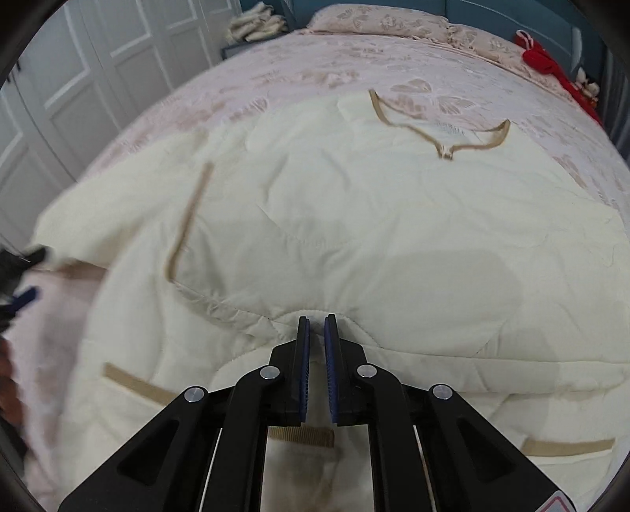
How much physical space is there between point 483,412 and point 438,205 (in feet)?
0.448

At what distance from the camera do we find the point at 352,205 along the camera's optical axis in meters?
0.158

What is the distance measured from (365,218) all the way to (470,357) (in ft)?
0.343

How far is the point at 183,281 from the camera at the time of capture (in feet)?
0.454

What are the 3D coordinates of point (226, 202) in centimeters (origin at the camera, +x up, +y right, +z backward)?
(4.6, -6.5, -16.6)

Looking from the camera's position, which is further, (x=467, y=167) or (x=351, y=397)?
(x=467, y=167)

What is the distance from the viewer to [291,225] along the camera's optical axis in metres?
0.153

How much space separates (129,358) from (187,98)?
55.1cm

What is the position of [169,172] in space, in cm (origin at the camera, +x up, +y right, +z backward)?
(8.9, -14.1, -19.2)

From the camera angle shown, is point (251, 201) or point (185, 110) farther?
point (185, 110)

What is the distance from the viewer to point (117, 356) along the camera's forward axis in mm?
114

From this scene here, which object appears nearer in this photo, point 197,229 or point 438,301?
point 438,301

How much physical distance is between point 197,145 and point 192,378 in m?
0.235

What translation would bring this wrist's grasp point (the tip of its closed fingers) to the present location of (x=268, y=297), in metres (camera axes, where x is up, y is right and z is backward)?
(0.019, -0.027, 0.000)

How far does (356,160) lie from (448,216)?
83 mm

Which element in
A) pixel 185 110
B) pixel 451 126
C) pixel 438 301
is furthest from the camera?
pixel 185 110

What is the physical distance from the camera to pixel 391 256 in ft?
0.450

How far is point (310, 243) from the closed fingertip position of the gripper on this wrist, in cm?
5.2

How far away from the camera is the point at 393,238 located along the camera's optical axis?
0.143 metres

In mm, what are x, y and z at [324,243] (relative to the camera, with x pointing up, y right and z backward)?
(13, 5, -145)

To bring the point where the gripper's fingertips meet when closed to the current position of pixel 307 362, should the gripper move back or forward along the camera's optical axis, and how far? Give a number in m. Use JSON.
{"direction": "back", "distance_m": 0.042}

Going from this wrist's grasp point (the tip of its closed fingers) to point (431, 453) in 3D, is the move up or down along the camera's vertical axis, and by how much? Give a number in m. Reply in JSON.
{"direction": "down", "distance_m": 0.019}

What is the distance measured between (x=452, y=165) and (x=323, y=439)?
0.724 ft

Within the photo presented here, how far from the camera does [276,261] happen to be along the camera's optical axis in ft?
0.463

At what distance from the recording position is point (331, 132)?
0.198 metres

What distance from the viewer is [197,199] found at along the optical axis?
168 millimetres

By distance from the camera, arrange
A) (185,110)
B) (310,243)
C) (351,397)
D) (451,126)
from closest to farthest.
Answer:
(351,397)
(310,243)
(451,126)
(185,110)
